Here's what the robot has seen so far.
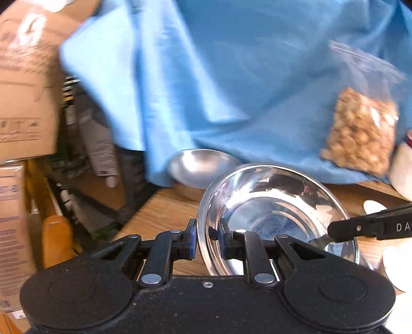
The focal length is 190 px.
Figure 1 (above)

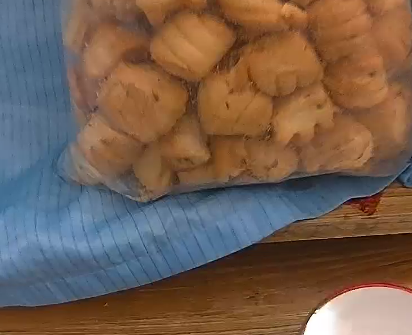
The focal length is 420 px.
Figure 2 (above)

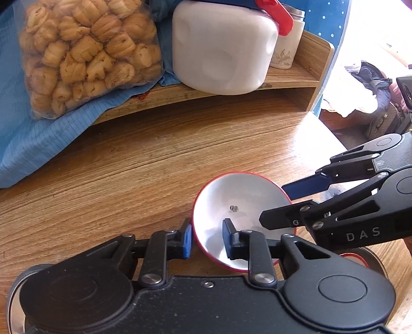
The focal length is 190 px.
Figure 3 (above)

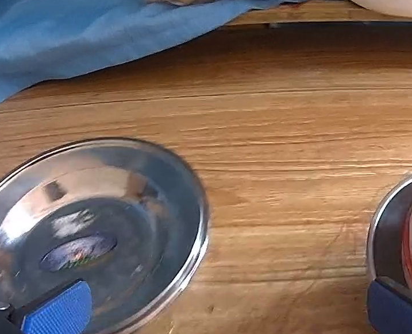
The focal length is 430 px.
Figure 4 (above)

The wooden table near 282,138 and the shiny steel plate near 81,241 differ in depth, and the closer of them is the shiny steel plate.
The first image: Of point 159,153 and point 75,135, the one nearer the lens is point 159,153.
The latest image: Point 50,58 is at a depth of 0.411m.
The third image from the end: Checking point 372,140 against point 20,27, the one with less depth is point 372,140.
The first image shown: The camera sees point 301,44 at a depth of 0.238m.
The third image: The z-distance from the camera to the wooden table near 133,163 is 0.223m.
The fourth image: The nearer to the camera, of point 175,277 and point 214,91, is point 175,277.
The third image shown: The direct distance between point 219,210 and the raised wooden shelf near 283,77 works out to 0.222m.
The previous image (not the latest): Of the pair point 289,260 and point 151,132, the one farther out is point 151,132.
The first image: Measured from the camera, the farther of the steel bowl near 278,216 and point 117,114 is point 117,114.
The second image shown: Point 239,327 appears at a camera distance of 0.220m.
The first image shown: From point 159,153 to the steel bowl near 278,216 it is 0.223m.
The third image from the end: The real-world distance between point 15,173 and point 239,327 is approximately 0.153m.
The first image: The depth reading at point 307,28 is 0.208m.
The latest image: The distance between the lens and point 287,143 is 0.329m.
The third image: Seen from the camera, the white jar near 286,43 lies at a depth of 0.222m.
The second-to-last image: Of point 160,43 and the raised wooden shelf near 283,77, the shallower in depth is point 160,43.
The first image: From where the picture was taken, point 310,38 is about 0.223m away.
